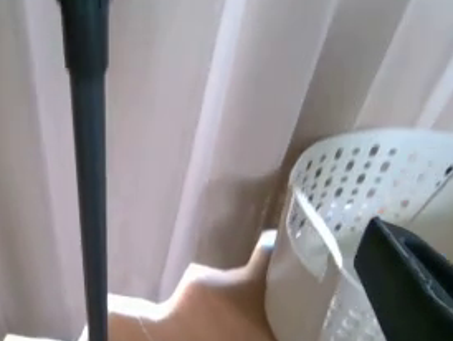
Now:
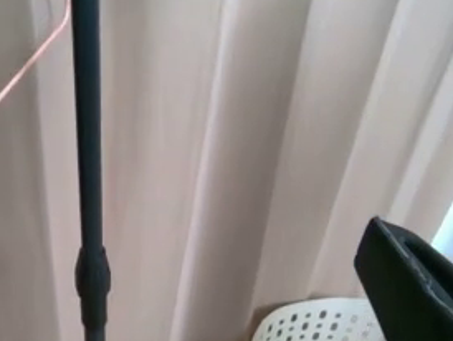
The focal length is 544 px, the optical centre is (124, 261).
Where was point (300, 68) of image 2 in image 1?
out of view
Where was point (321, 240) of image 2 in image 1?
[388, 44]
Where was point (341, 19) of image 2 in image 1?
out of view
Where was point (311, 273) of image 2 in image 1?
[367, 93]
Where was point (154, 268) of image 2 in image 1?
[170, 60]
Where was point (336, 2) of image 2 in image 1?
out of view
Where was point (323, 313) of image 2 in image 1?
[374, 149]
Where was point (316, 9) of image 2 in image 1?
out of view
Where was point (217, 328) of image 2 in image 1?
[245, 160]
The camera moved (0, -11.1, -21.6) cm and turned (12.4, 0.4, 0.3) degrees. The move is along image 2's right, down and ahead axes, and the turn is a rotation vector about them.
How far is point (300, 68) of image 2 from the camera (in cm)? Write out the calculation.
In image 1: out of view, so can't triangulate
Estimated depth ~ 76.8 cm
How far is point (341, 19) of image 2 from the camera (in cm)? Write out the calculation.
In image 1: out of view, so can't triangulate
Estimated depth ~ 75.6 cm
